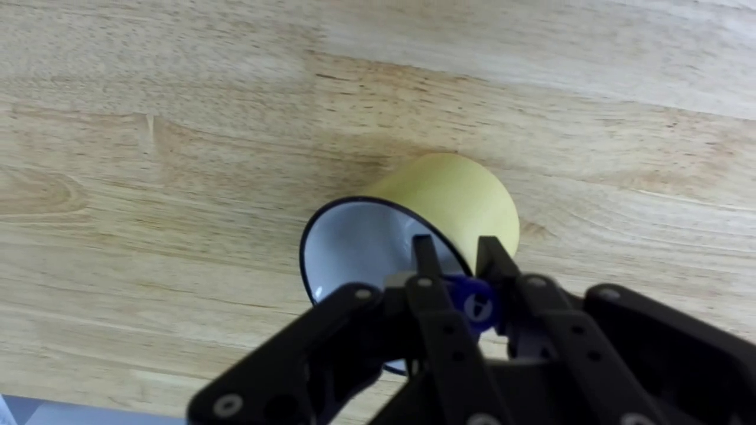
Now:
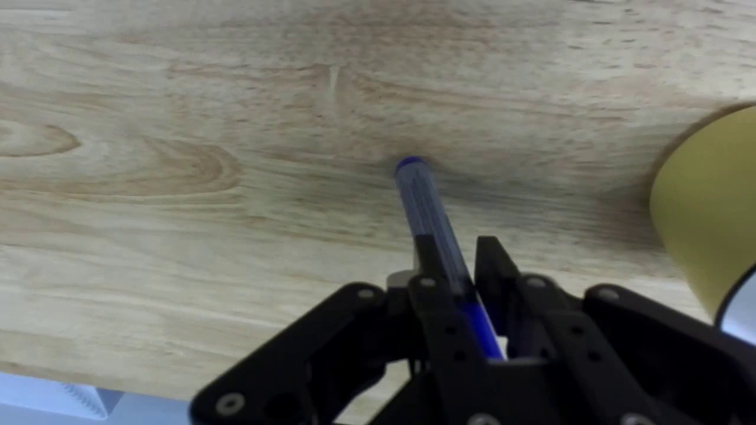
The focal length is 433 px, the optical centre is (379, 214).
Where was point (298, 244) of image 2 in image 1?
[146, 258]
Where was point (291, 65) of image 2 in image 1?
[114, 113]
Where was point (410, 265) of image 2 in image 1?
[243, 277]
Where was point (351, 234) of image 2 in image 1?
[189, 250]
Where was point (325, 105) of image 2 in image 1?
[147, 144]
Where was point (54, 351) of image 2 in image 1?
out of view
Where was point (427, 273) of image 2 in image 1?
on the gripper
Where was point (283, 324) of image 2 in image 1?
[145, 329]
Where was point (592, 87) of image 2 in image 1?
[351, 139]
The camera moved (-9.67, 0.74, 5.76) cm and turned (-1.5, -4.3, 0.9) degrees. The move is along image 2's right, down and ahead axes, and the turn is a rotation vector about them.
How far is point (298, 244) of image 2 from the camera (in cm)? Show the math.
In image 1: (146, 258)
Lens distortion: small
Corrected for the turn = (146, 258) rotated by (1.5, 4.3, -0.9) degrees = (187, 248)
Disparity in x = 187 − 298 = -111 px
Pixels from centre = 187 − 379 = -192 px
Depth = (focal length × move right − pixels from centre × move ahead) / disparity = (433 × (-9.67) − (-192) × 5.76) / (-111) = (-4187.11 − (-1105.92)) / (-111) = -3081.19 / (-111) = 27.8 cm
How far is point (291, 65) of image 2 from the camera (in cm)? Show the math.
In image 1: (114, 113)
Lens distortion: small
Corrected for the turn = (114, 113) rotated by (1.5, 4.3, -0.9) degrees = (154, 109)
Disparity in x = 154 − 291 = -137 px
Pixels from centre = 154 − 379 = -225 px
Depth = (focal length × move right − pixels from centre × move ahead) / disparity = (433 × (-9.67) − (-225) × 5.76) / (-137) = (-4187.11 − (-1296)) / (-137) = -2891.11 / (-137) = 21.1 cm
